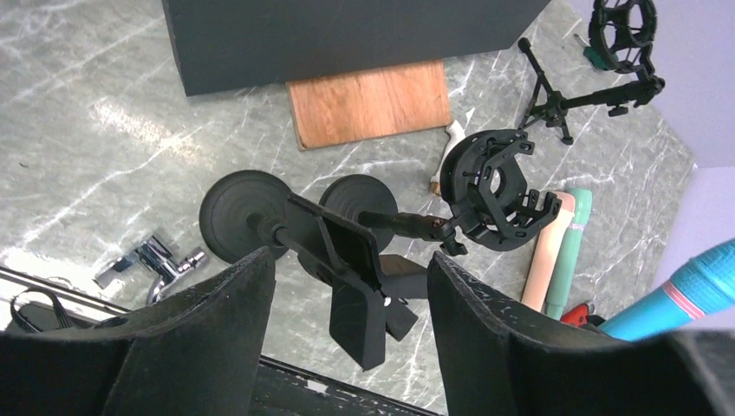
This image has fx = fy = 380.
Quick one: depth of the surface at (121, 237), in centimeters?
37.3 cm
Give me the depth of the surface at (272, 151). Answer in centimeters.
43.3 cm
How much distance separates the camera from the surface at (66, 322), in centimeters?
35.1 cm
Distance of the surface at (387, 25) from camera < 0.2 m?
no
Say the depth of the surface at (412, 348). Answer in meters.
0.533 m
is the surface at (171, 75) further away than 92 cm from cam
no
